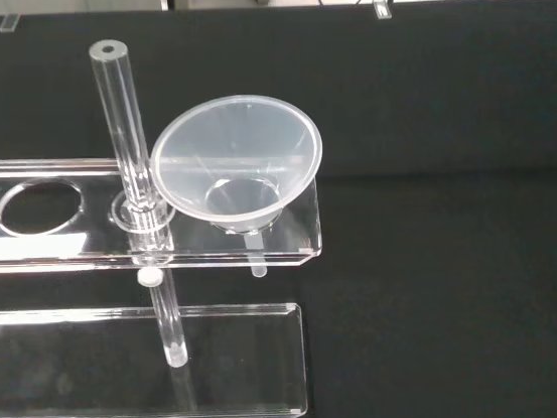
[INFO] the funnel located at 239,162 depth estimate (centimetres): 35.5
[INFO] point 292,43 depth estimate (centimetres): 79.2
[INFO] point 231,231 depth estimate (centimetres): 32.7
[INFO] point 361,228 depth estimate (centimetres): 58.3
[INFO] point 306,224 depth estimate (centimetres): 33.9
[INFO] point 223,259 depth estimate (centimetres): 32.7
